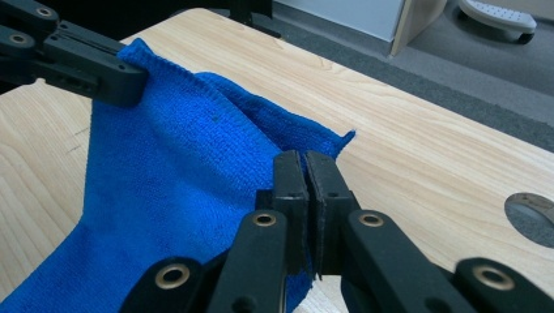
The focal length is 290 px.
**camera to the blue cloth at pixel (177,181) distance pls
Measure in cm. No need to be exact. Write numbers in words.**
fifteen centimetres

**Distance between the spot at pixel (525,98) and the blue cloth at pixel (177,181) please
Measure in cm. No need to be exact. Write numbers in words.**
one hundred forty-eight centimetres

**distance camera the spot at pixel (548,108)
Measure in cm. No need to be exact. Write numbers in words.**
one hundred ten centimetres

